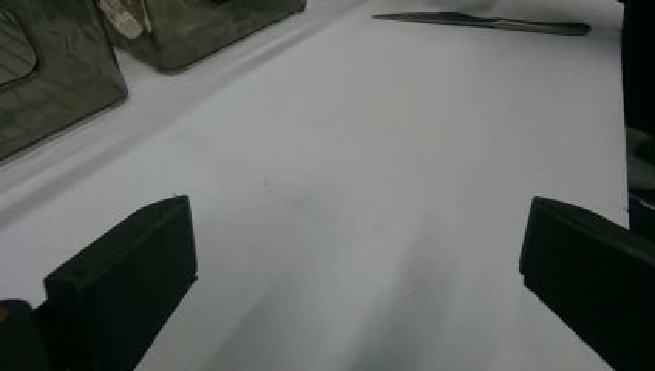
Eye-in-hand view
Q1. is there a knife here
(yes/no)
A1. yes

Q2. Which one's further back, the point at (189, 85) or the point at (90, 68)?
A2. the point at (189, 85)

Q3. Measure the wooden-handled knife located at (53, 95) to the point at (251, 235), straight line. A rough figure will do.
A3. not in the image

